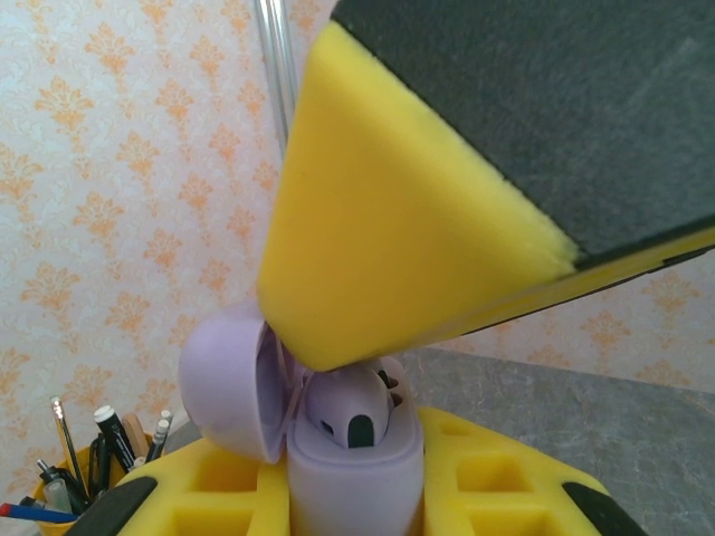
Of the spot at pixel (540, 324) and the lilac earbud near (346, 408), the one in front from the camera's view is the lilac earbud near (346, 408).
The distance between the lens and the lilac charging case near (355, 491) is 55 mm.
As far as I can tell, the spot at pixel (225, 230) is 670 mm from the camera.
The spot at pixel (631, 247) has a depth from the camera of 36 mm.
In this image, the depth of the spot at pixel (285, 31) is roughly 707 mm.
The spot at pixel (85, 431) and the spot at pixel (467, 45) differ in depth, and the closer of them is the spot at pixel (467, 45).
